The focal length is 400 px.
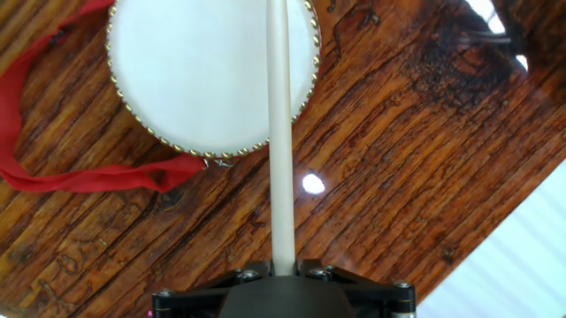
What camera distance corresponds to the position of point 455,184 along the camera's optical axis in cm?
46.8

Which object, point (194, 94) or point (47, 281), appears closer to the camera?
point (194, 94)

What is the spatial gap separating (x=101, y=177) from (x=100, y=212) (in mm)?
47

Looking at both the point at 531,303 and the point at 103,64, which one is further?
the point at 531,303

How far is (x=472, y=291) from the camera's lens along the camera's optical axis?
0.503 m

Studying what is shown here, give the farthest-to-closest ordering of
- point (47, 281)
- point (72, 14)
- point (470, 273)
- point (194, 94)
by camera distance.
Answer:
point (470, 273) → point (47, 281) → point (72, 14) → point (194, 94)

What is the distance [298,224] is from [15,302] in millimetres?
335

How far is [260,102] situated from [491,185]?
1.030ft

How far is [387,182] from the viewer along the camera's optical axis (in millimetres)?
460

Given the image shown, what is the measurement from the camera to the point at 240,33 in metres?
0.300

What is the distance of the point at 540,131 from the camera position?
1.517 feet

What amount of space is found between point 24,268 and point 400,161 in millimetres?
439

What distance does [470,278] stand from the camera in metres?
0.499

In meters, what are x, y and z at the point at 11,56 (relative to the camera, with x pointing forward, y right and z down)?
(0.397, -0.274, -0.107)

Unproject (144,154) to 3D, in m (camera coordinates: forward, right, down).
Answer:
(0.429, -0.152, -0.011)

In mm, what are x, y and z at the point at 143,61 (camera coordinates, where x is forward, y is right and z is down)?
(301, -107, -78)

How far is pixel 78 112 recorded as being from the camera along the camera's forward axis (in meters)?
0.414

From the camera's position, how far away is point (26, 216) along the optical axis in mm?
433

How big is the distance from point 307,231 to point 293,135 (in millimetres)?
115

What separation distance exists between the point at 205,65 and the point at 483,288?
1.422 ft

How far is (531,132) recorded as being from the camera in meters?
0.462

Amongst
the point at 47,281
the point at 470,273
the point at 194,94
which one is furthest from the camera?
the point at 470,273

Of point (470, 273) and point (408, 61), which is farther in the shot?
point (470, 273)
